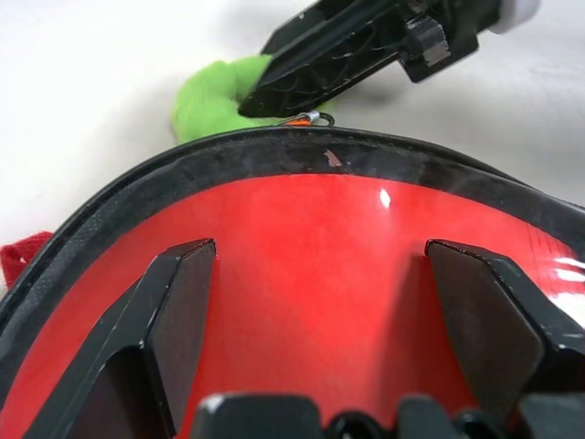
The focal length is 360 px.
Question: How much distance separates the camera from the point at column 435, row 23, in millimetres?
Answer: Estimated at 127 mm.

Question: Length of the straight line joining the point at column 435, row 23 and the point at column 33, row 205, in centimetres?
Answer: Estimated: 17.0 cm.

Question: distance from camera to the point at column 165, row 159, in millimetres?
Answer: I'd say 123 mm.

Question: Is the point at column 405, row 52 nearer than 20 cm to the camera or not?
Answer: Yes.

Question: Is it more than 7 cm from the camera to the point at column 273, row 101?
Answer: Yes.

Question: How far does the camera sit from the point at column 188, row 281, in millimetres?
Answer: It's about 83 mm away.

